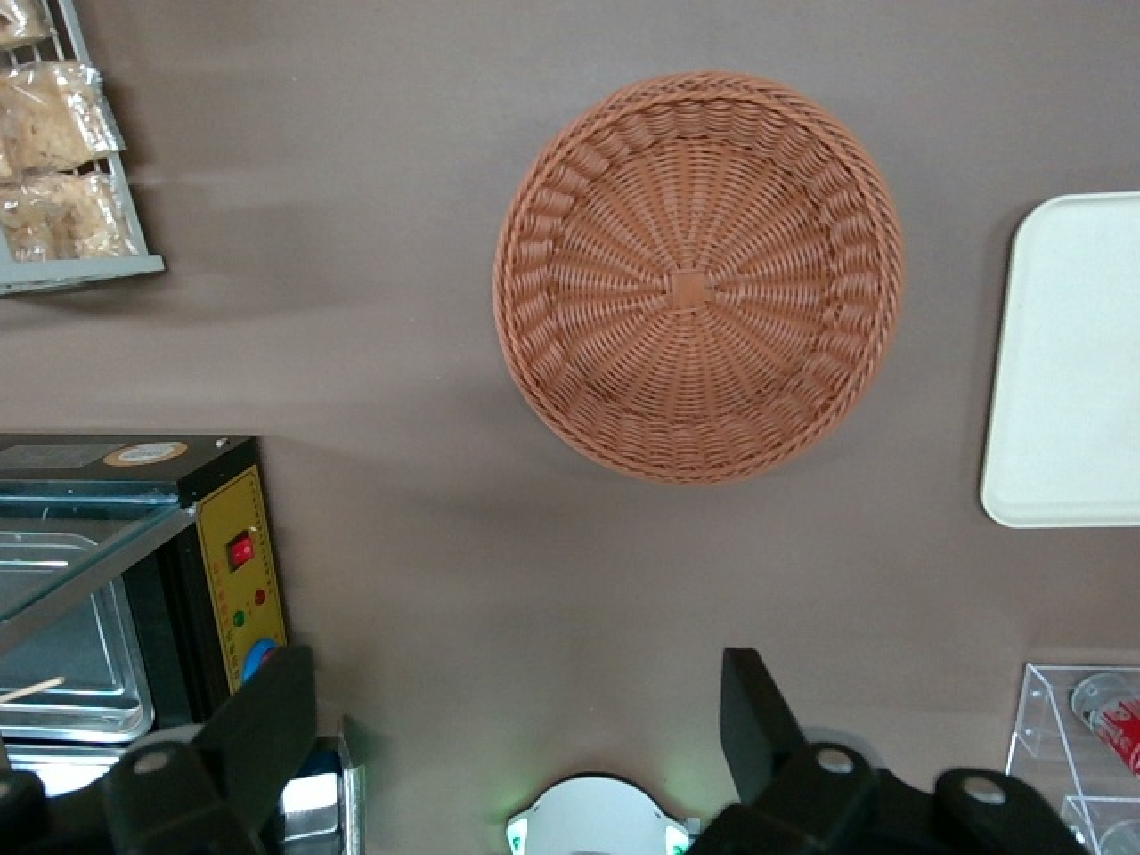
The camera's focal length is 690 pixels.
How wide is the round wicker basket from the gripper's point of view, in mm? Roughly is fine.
roughly 287 millimetres

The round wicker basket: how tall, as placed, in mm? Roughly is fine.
roughly 59 millimetres

